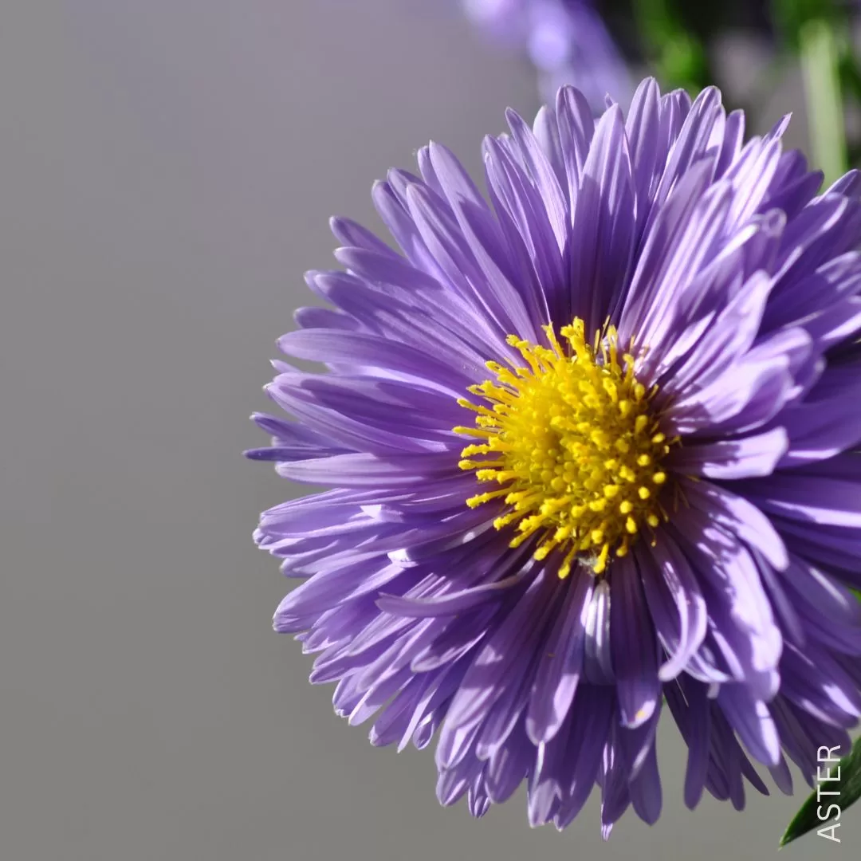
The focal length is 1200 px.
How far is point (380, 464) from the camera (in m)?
0.06
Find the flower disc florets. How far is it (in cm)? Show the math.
Pixel: (568, 447)
Endpoints: (545, 328), (599, 571)
Span in pixels = sqrt((599 - 545)**2 + (571 - 328)**2) = 249 px
Real span ~ 1.3 cm
Depth = focal length * real span / span in pixels = 1200 * 1.3 / 249 = 6.3 cm
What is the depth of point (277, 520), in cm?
5.9
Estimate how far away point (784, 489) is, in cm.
5.2
